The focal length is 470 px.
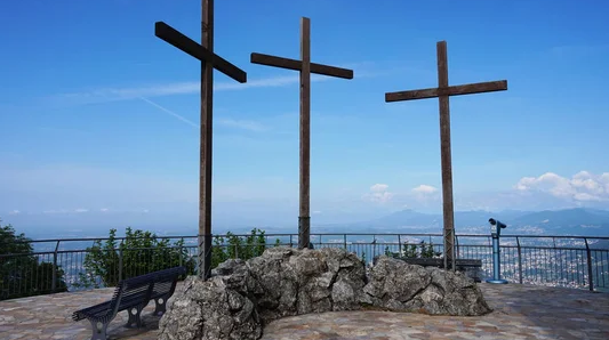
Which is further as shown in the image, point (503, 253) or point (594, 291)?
point (503, 253)

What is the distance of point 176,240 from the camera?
13.2m

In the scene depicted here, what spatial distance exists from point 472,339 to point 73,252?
9062 millimetres

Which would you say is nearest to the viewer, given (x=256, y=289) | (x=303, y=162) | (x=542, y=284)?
(x=256, y=289)

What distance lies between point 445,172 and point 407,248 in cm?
424

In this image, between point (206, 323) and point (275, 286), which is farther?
point (275, 286)

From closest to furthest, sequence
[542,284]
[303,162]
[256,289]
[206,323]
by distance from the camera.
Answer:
[206,323], [256,289], [303,162], [542,284]

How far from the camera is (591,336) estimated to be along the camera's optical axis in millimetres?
6649

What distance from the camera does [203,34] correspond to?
875 centimetres

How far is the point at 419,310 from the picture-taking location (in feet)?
26.9

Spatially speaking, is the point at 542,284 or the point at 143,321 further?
the point at 542,284

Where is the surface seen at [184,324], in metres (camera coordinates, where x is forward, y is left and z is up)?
(6.09, 1.55, -2.00)

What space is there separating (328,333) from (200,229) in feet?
10.2

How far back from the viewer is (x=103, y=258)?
40.8ft

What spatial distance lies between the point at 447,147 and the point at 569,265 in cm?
493

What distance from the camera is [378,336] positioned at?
21.5ft

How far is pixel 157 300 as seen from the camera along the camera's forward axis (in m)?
7.94

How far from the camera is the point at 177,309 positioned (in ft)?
20.5

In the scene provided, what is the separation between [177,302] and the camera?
6325mm

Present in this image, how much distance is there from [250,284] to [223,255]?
21.0ft

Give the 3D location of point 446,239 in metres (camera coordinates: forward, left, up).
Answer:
(10.38, -3.13, -1.53)

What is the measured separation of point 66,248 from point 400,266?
7.73 metres

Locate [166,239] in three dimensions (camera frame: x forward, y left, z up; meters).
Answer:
(13.01, 3.82, -1.91)
